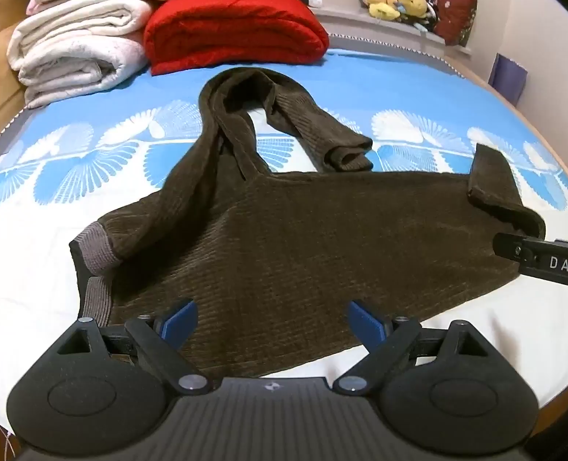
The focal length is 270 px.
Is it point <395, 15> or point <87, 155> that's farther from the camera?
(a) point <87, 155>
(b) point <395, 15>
(b)
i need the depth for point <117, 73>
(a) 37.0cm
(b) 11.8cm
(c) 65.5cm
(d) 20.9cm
(c)
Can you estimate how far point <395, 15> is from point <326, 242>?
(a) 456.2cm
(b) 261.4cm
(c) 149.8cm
(c)
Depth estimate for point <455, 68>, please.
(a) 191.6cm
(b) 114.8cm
(b)
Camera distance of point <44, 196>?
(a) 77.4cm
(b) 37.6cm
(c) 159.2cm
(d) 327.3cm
(b)
